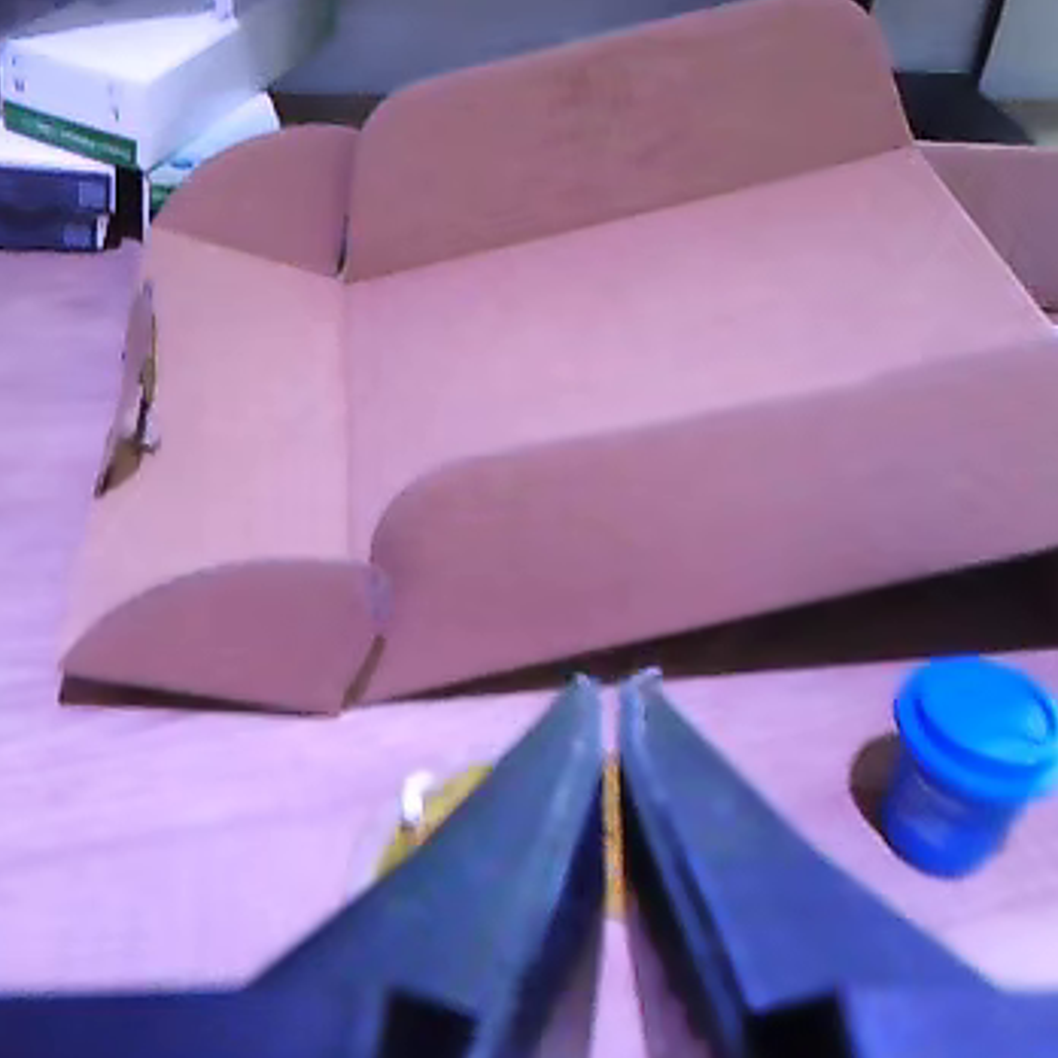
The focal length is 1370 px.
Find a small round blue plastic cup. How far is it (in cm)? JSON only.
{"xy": [983, 740], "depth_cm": 28.3}
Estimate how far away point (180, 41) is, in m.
0.453
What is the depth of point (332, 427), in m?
0.401
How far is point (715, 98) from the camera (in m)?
0.444
